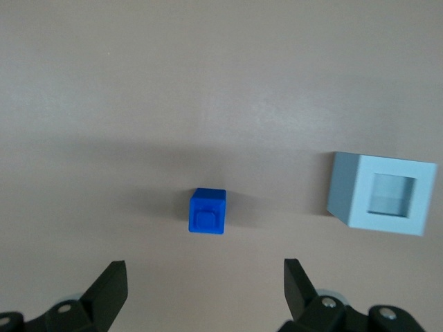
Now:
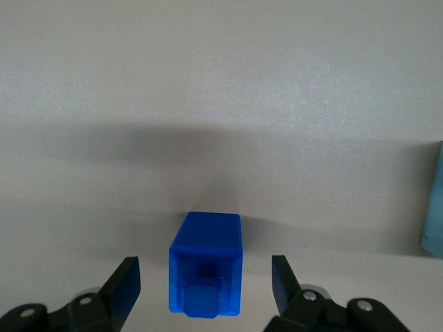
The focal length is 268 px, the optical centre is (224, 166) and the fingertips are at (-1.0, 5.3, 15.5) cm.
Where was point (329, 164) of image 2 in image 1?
[275, 163]
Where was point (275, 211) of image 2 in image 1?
[245, 188]
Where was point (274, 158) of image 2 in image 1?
[245, 158]
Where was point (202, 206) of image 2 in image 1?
[204, 184]
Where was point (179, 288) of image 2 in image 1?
[194, 218]
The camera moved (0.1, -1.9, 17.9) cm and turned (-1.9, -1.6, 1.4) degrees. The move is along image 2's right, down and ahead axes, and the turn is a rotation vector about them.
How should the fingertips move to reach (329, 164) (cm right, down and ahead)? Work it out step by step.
Same point in image 1: (275, 163)
Lens distortion: small
With the camera's turn undone = (275, 163) rotated by (1.9, 1.6, -1.4) degrees = (283, 153)
Disparity in x = 283 - 329 = -46 px
Pixels from centre = 283 - 224 = 59 px
Depth = (focal length · move right - pixels from centre · move ahead) / disparity = (268 · 0.1 - 59 · 17.9) / (-46) = (26.8 - 1056.1) / (-46) = -1029.3 / (-46) = 22.4 cm
Right of the camera = (x - centre x) · depth / focal length = (329 - 224) · 22.4 / 268 = 8.8 cm
Down from the camera = (y - centre y) · depth / focal length = (164 - 166) · 22.4 / 268 = -0.2 cm
From the fingertips = (right, down, depth) - fingertips = (8.8, -0.2, 22.4) - (-1.0, 5.3, 15.5) = (9.8, -5.5, 6.9) cm
Between the fingers? no
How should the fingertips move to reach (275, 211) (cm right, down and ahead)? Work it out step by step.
Same point in image 1: (245, 188)
Lens distortion: small
With the camera's turn undone = (245, 188) rotated by (1.9, 1.6, -1.4) degrees = (253, 179)
Disparity in y = 179 - 211 = -32 px
Pixels from centre = 179 - 166 = 13 px
Depth = (focal length · move down - pixels from centre · move ahead) / disparity = (268 · (-1.9) - 13 · 17.9) / (-32) = (-509.2 - 232.7) / (-32) = -741.9 / (-32) = 23.2 cm
Right of the camera = (x - centre x) · depth / focal length = (275 - 224) · 23.2 / 268 = 4.4 cm
Down from the camera = (y - centre y) · depth / focal length = (211 - 166) · 23.2 / 268 = 3.9 cm
From the fingertips = (right, down, depth) - fingertips = (4.4, 3.9, 23.2) - (-1.0, 5.3, 15.5) = (5.4, -1.4, 7.7) cm
Between the fingers? no
